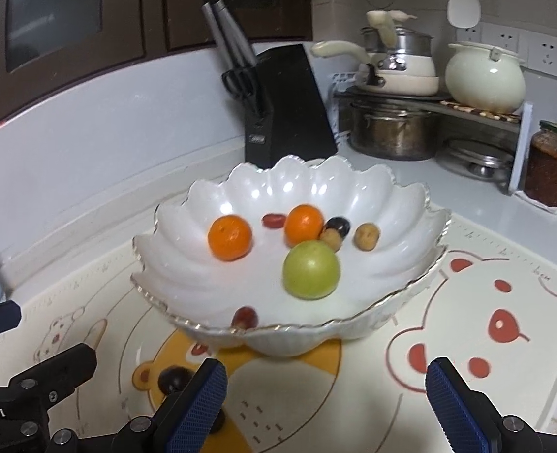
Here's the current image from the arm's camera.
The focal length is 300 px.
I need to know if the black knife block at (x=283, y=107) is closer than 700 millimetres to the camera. Yes
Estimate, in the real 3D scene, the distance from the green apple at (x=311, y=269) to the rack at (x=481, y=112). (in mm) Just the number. 436
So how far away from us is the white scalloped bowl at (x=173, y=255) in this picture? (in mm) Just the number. 293
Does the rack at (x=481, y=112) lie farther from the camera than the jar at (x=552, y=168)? Yes
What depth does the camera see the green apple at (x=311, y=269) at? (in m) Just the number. 0.234
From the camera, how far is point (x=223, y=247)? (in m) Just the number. 0.304
